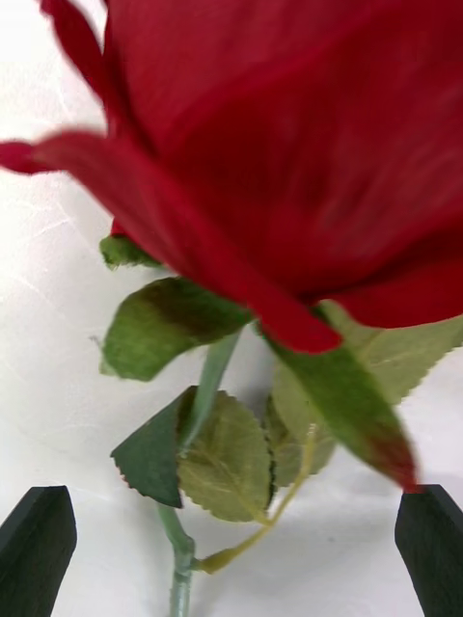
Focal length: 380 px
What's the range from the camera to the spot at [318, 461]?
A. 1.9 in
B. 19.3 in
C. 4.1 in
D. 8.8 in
C
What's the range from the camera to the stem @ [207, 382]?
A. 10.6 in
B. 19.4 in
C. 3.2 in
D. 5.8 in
C
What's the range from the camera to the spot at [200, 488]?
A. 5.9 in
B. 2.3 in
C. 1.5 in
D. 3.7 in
D
